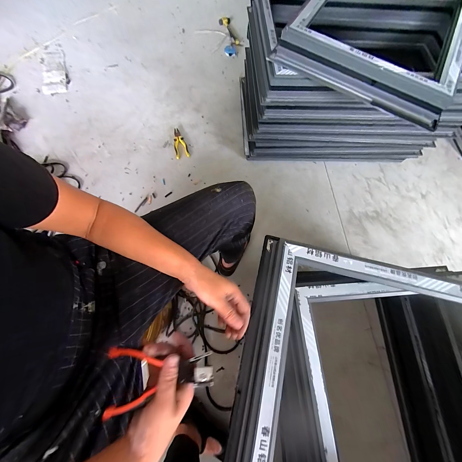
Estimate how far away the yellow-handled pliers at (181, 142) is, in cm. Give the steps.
Opposite edges: (174, 129), (180, 157)
Real size parallel to the image plane ≈ 15.5 cm
Apparent size = √((180 − 174)² + (157 − 129)²) = 29 px
Focal length ≈ 200 px
Distance from the camera = focal length × real size ÷ apparent size = 200 × 15.5 ÷ 29 = 106.9 cm
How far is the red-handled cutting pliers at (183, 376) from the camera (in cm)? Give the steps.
Opposite edges: (107, 354), (210, 354)
Real size parallel to the image plane ≈ 14.6 cm
Apparent size = 210 − 107 = 103 px
Distance from the camera = focal length × real size ÷ apparent size = 200 × 14.6 ÷ 103 = 28.3 cm
